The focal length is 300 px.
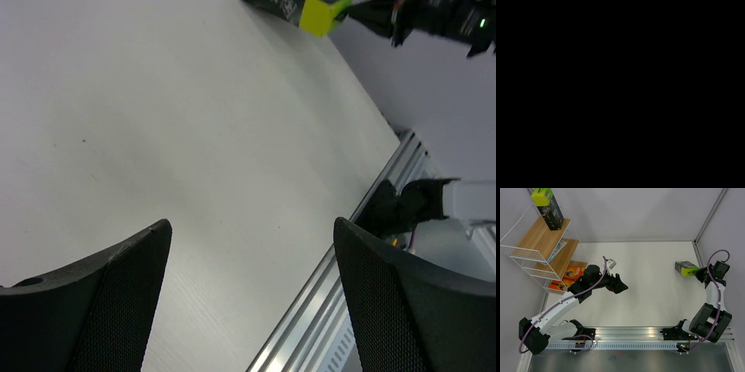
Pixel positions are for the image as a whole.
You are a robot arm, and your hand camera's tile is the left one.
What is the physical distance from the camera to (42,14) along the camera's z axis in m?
0.366

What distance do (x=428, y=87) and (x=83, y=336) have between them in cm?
79.0

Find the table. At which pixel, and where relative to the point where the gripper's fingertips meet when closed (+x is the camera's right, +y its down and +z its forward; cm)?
[252, 225], offset (0.1, 3.6, 29.3)

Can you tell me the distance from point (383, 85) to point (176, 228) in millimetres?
620

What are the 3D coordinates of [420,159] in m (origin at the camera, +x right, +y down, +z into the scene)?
(0.410, -0.069, 0.736)

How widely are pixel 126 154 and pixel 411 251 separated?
1.819ft

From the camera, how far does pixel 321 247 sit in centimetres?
50.0

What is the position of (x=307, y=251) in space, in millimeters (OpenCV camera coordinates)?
(87, 102, 483)

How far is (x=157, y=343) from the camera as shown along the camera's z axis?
1.107 feet

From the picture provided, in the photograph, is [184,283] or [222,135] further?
[222,135]

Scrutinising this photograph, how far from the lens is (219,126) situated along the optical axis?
1.500 feet

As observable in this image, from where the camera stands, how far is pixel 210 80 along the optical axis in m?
0.472

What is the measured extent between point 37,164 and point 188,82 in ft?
0.744

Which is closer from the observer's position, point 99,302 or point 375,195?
point 99,302

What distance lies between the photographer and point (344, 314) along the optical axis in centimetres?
48.7

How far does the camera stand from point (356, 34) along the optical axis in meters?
0.700

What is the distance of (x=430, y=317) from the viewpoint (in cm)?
6.7
